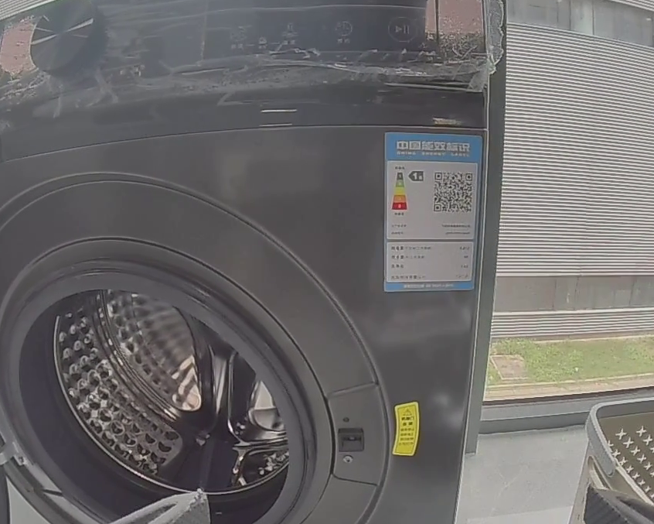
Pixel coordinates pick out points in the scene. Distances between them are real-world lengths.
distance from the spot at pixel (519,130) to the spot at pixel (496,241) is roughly 30 cm
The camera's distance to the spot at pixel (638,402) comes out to 48 cm.
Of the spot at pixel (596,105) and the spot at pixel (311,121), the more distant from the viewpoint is the spot at pixel (596,105).
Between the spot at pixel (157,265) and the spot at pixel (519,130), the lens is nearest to the spot at pixel (157,265).
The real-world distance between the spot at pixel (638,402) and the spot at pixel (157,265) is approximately 67 cm.
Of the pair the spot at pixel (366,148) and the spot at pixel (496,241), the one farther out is the spot at pixel (496,241).
